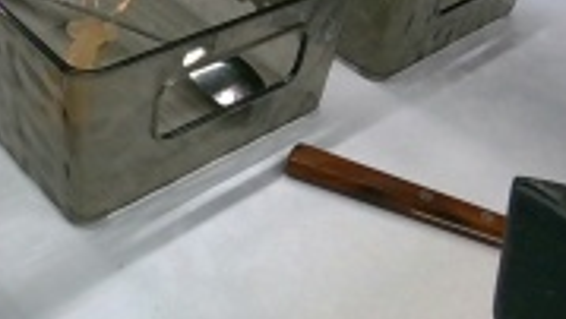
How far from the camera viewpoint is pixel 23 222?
264 mm

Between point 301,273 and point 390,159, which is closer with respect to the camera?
point 301,273

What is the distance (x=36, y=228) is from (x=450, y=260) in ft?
0.561

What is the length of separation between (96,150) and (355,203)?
0.122 metres

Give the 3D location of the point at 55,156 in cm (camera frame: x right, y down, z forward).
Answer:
(-8.7, -0.1, 25.3)

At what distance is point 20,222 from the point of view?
0.264m

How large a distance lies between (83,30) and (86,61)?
0.092 feet

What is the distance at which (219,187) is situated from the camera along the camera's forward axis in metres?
0.301

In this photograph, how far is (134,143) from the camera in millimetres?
258

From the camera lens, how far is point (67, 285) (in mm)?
247

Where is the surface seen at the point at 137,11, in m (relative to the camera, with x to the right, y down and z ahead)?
(-0.085, -0.087, 0.394)

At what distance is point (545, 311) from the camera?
9.0 centimetres

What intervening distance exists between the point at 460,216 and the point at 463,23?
6.45 inches

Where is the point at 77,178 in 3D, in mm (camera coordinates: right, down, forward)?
(-78, 7, 252)

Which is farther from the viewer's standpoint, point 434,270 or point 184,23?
point 184,23

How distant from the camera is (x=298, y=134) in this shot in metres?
0.341

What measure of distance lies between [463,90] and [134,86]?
0.723 feet

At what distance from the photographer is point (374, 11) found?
0.368 m

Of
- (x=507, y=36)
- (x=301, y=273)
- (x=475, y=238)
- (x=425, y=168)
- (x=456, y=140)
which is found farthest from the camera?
(x=507, y=36)

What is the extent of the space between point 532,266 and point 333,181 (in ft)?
0.713

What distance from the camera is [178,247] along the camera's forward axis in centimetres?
27.1

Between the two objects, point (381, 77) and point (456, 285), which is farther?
point (381, 77)

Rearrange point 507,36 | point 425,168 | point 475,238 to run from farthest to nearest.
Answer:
1. point 507,36
2. point 425,168
3. point 475,238
